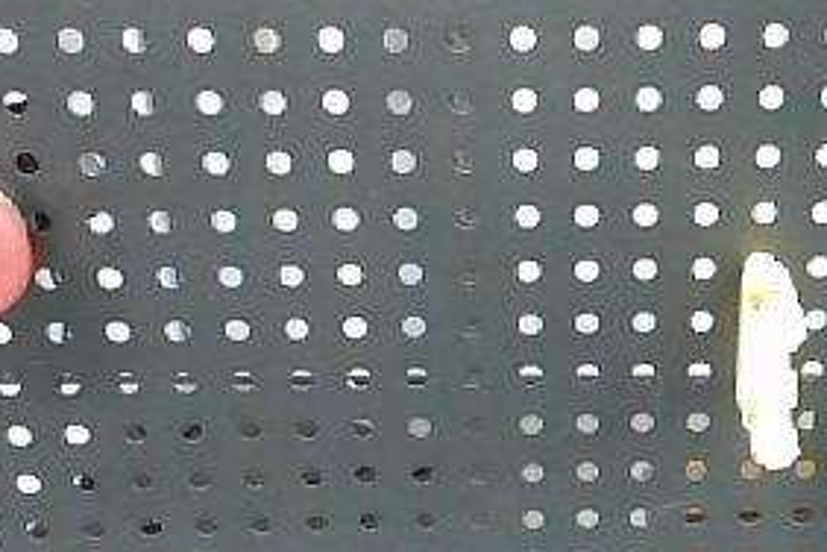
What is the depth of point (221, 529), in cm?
41.9
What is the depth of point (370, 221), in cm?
37.9
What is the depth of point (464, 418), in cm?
40.8
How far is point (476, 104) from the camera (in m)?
0.367
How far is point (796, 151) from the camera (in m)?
0.374
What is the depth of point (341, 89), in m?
0.363
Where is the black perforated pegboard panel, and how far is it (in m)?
(344, 377), 0.400 m
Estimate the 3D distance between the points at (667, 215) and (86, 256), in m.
0.154
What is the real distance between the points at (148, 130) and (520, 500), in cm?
14.5
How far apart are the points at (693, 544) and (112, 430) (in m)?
0.169
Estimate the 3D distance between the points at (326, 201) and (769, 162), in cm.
11.6
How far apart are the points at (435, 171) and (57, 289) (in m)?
0.107
